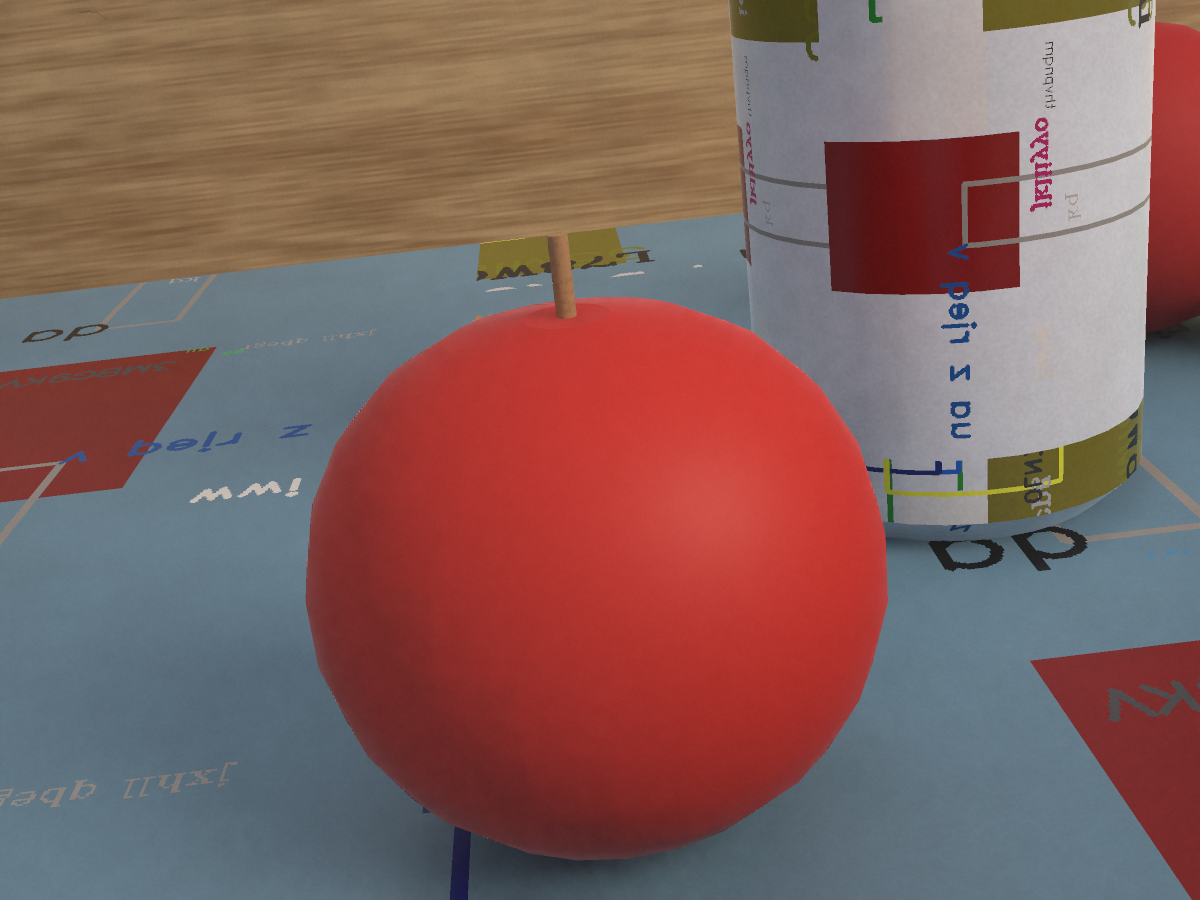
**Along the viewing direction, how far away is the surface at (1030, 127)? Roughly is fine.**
Close to 231mm.

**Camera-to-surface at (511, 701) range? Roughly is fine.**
Maybe 155mm.

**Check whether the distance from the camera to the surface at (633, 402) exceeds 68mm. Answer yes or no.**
Yes

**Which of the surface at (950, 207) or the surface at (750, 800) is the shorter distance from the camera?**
Looks like the surface at (750, 800).

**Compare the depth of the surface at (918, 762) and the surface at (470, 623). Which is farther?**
The more distant is the surface at (918, 762).

